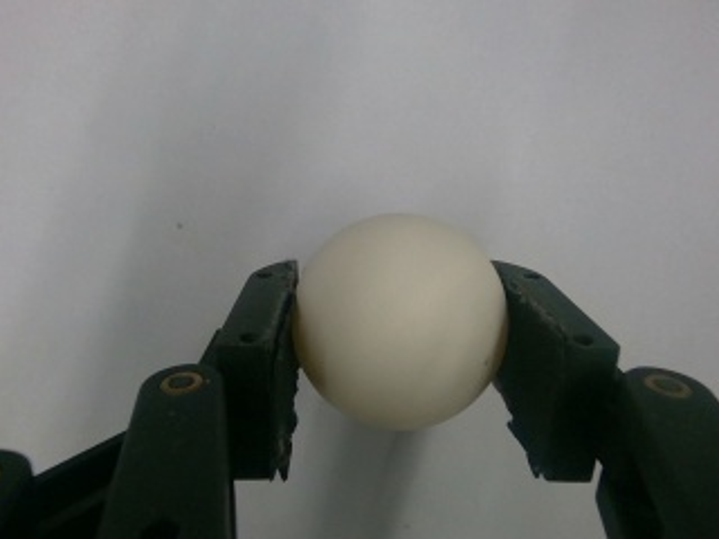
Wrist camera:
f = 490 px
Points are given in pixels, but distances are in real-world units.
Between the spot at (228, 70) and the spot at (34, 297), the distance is 86 millimetres.
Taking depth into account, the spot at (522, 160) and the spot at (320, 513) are 111 millimetres apart.
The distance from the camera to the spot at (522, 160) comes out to 136 millimetres.
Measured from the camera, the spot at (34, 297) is 137 millimetres away.
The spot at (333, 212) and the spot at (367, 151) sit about 20 millimetres from each other.
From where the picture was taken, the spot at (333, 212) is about 136 millimetres away.
